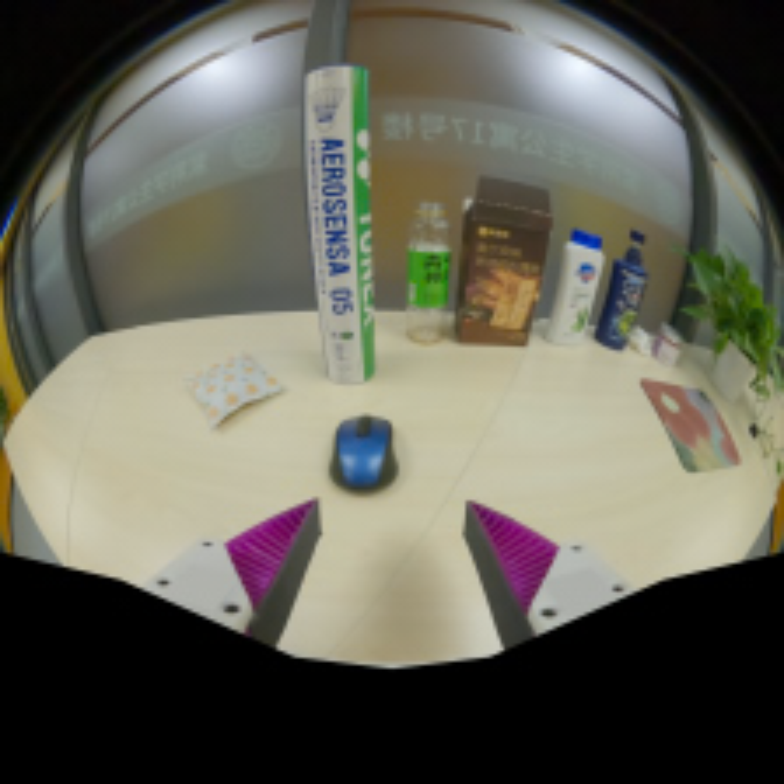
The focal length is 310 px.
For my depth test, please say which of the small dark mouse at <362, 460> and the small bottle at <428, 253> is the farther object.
small bottle
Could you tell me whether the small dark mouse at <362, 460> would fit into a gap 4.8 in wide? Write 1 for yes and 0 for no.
1
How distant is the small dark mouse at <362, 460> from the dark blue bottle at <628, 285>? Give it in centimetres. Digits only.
51.7
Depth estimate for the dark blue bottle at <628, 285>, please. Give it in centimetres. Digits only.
38.8
